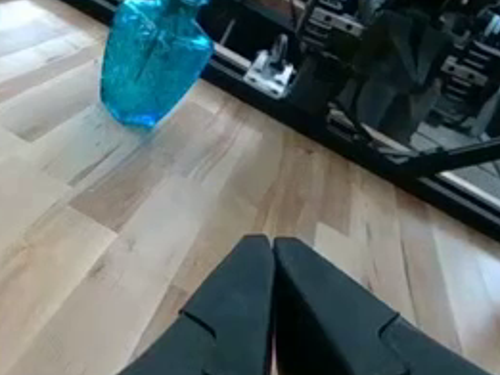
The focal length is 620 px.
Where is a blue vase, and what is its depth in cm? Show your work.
Pixel: (159, 43)
Opposite edges: (110, 34), (201, 69)
Size in pixels = sqrt((201 - 110)^2 + (69 - 34)^2) = 97 px
Physical size: about 8.0 cm
Depth = focal length * physical size / size in pixels = 620 * 8.0 / 97 = 51.1 cm
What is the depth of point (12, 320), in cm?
29.7
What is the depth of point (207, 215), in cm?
47.0
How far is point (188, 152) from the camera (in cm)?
54.8
